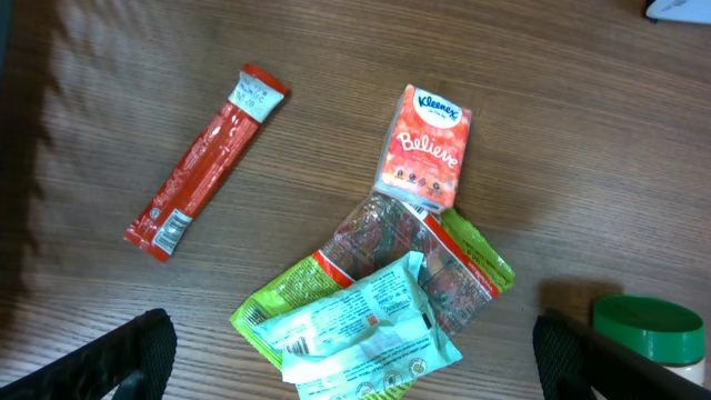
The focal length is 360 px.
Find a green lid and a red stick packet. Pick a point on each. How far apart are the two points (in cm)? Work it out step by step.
Green lid: pixel (656, 327), depth ≈ 25.3 cm
Red stick packet: pixel (153, 232), depth ≈ 25.1 cm
Difference in the image plane ≈ 36.1 cm
Depth difference = 25.3 - 25.1 = 0.2 cm
Total distance = √(difference in the image plane² + depth difference²) = √(36.1² + 0.2²) = 36.1 cm
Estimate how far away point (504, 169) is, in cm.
28.5
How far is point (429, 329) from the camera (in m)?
0.23
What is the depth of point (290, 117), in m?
0.26
